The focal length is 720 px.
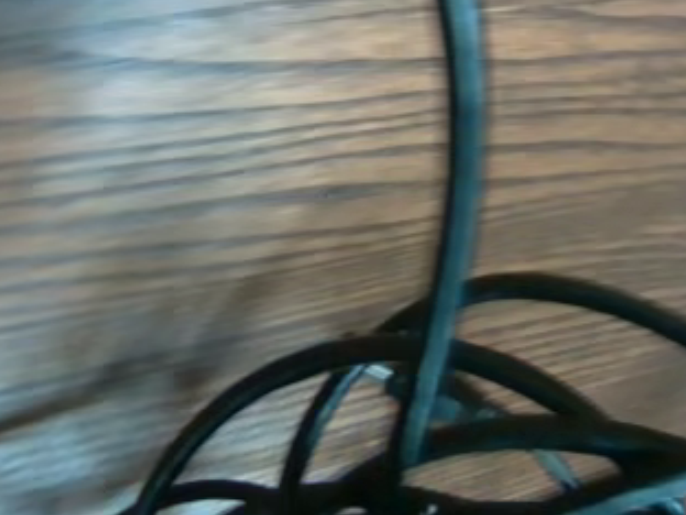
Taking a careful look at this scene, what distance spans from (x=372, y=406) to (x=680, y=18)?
0.146 meters

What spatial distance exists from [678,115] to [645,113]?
0.046 ft

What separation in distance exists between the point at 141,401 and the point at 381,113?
0.095 m

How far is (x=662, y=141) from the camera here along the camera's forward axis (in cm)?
22.9

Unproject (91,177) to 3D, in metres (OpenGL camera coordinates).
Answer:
(-0.056, 0.018, -0.159)

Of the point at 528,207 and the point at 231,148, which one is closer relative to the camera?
the point at 231,148

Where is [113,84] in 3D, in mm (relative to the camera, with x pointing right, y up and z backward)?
(-50, 37, -157)

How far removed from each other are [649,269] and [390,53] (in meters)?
0.121

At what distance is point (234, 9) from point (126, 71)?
0.092 feet

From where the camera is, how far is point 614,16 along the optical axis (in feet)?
0.687

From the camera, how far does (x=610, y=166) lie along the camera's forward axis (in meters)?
0.223

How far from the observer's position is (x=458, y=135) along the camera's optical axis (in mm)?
192

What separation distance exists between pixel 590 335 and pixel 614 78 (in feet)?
0.266

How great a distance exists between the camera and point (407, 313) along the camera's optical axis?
7.93 inches

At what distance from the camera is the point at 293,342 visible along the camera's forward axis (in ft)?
0.628

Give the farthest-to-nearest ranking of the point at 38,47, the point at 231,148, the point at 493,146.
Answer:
1. the point at 493,146
2. the point at 231,148
3. the point at 38,47

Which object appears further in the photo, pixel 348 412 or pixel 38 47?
pixel 348 412

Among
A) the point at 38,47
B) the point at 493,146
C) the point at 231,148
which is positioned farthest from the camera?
the point at 493,146

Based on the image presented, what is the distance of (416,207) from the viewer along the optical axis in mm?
197

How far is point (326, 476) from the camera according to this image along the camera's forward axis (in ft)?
0.673

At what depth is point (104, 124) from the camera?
0.158 meters

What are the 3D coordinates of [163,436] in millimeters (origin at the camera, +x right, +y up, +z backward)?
(-47, -47, -182)

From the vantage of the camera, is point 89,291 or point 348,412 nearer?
point 89,291
